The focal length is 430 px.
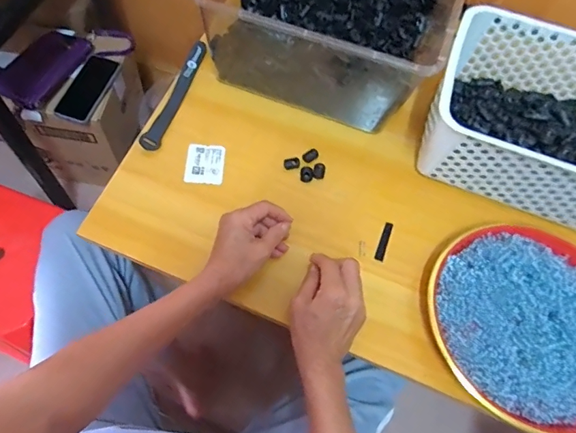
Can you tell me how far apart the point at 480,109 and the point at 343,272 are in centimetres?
31.1

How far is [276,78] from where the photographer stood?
0.613m

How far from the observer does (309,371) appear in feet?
1.391

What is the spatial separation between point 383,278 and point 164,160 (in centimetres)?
31.3

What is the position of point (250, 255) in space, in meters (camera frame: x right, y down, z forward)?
(-0.042, 0.041, 0.453)

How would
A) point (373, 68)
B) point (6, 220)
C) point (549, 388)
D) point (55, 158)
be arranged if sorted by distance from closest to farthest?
point (549, 388) → point (373, 68) → point (6, 220) → point (55, 158)

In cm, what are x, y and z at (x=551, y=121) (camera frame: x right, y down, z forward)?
(31.9, -11.7, 58.3)

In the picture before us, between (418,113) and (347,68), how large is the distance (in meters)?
0.117

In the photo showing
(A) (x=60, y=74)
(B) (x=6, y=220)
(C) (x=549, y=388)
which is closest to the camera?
(C) (x=549, y=388)

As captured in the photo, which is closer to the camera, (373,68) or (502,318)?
(502,318)

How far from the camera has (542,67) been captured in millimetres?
607

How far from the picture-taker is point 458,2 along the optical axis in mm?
524

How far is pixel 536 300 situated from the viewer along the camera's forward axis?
505 mm

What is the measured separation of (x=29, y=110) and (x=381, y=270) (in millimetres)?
729

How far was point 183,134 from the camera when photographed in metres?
0.566

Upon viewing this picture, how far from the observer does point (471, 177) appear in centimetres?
55.4

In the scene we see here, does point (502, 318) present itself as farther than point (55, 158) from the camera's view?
No

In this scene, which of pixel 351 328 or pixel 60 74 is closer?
pixel 351 328

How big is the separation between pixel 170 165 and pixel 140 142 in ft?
0.164

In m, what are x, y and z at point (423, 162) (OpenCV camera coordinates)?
(0.163, -0.067, 0.561)

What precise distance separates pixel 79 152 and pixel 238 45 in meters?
0.606

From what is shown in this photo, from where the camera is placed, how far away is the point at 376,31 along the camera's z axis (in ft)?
2.105

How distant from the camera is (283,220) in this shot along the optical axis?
49.9 centimetres
